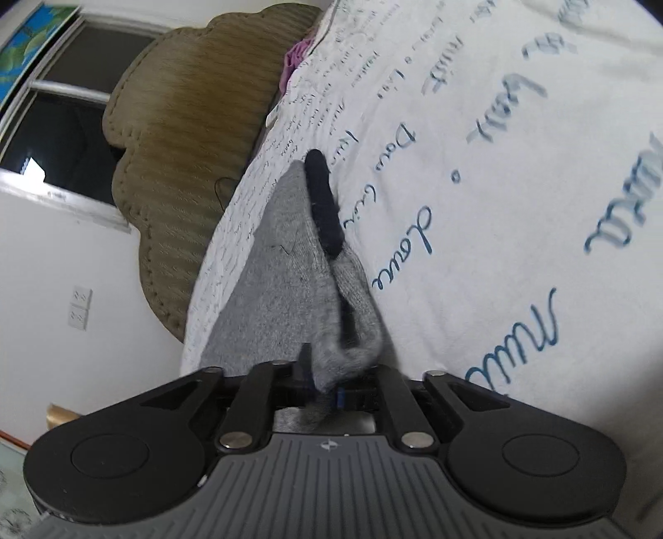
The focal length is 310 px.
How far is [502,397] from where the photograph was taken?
0.257 ft

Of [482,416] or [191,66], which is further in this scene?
[191,66]

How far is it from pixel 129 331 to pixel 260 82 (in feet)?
4.255

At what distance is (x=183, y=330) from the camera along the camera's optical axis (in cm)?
114.8

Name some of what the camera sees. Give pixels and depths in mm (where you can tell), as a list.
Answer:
- wall socket (76, 311): 945 mm
- bedspread (497, 207)
- window (62, 123)

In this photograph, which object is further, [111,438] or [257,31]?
[257,31]

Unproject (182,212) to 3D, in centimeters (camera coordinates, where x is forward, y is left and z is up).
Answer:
(113.9, 62.2, 28.9)

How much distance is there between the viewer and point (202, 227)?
3.871 ft

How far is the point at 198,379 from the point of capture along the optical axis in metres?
0.083

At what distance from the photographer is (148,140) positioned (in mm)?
1043

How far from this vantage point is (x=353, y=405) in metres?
0.098

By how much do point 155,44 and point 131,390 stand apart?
64.26 inches

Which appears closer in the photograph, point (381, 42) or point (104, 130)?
point (381, 42)

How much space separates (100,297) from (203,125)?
859 millimetres

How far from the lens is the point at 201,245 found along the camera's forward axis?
1.180 meters

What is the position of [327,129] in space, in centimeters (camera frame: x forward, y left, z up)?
(33.6, 0.7, 18.2)

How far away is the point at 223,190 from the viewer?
1.218 m

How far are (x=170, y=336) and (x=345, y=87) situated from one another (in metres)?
1.163
